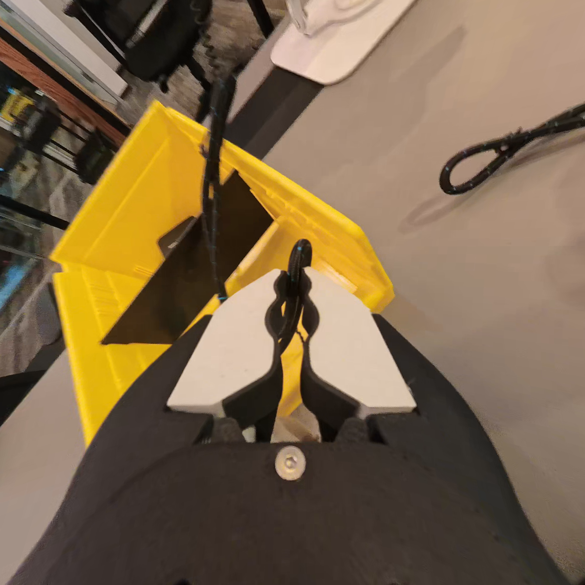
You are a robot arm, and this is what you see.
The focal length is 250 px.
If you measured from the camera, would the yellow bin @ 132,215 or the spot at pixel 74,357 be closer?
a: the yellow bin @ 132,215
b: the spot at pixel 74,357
b

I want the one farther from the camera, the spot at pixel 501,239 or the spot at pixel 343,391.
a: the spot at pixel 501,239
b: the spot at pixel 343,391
a

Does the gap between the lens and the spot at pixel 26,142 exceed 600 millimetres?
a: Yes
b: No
a

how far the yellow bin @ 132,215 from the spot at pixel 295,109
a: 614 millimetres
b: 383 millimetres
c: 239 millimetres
c

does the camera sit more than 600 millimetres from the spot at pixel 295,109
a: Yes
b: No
b

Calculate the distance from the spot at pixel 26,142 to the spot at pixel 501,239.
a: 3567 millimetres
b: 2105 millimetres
b

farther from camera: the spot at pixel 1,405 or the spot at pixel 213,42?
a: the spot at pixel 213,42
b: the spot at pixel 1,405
a

